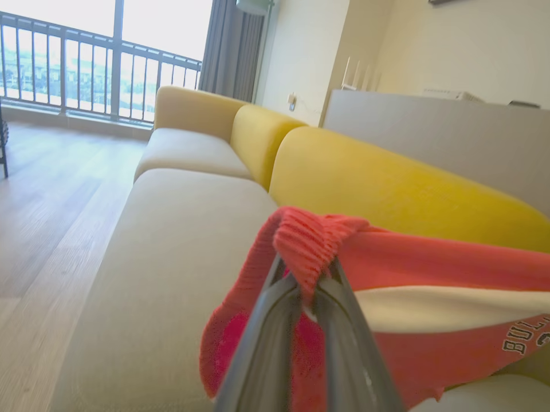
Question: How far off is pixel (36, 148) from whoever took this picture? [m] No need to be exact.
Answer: The camera is 2.30 meters from pixel (36, 148).

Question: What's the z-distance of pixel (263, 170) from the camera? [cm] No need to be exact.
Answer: That's 155 centimeters.

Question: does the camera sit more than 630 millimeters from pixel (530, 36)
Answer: yes

